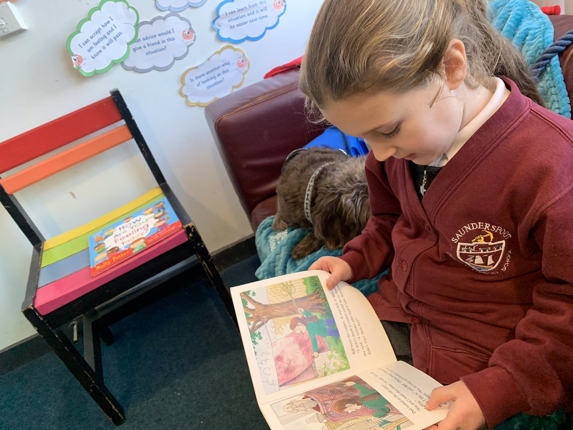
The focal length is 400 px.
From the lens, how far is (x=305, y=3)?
5.12 feet

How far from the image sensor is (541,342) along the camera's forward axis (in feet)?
1.79

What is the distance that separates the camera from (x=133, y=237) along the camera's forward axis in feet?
4.04

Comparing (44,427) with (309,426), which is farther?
(44,427)

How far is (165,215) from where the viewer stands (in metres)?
1.28

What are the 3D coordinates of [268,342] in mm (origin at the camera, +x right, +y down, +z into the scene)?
(-33, 234, 743)

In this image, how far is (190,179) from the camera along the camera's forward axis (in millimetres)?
1653

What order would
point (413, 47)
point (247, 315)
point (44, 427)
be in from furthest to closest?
point (44, 427)
point (247, 315)
point (413, 47)

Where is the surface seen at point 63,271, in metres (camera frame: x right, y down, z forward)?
(-0.66, 0.17, 1.19)

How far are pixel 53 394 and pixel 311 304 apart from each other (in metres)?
1.24

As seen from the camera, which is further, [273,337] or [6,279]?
[6,279]

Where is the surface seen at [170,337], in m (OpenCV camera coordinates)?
(-0.45, 0.48, 1.58)

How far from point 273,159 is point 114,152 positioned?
599 millimetres

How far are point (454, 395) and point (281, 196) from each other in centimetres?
83

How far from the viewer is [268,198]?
148 cm

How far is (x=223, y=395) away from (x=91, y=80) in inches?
44.8

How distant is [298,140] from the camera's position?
56.1 inches

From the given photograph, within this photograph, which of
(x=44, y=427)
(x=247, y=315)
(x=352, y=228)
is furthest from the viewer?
(x=44, y=427)

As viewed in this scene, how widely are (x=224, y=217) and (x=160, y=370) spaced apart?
671mm

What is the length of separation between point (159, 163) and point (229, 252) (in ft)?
1.72

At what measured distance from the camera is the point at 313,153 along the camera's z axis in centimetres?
130

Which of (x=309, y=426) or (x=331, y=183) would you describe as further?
(x=331, y=183)

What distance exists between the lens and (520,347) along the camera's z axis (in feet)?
1.83
